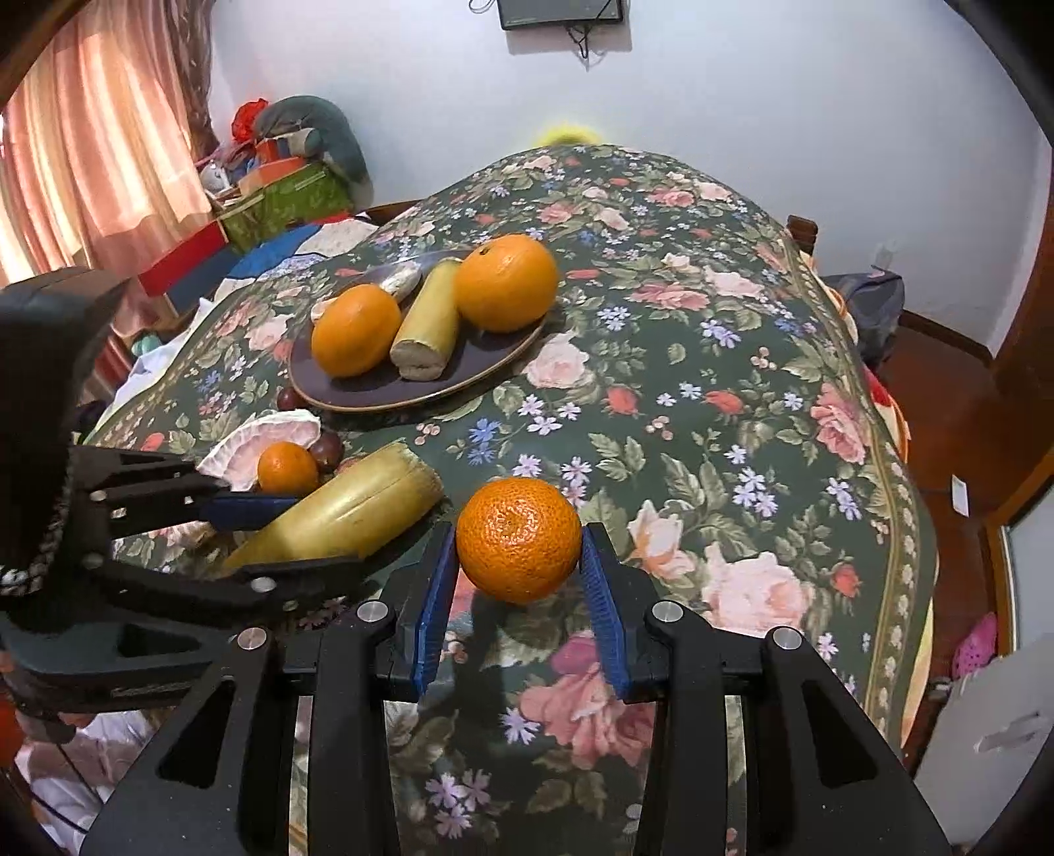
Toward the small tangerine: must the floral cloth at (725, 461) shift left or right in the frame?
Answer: left
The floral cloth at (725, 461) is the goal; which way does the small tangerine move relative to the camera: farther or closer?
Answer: farther
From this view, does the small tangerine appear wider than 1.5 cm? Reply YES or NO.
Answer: YES
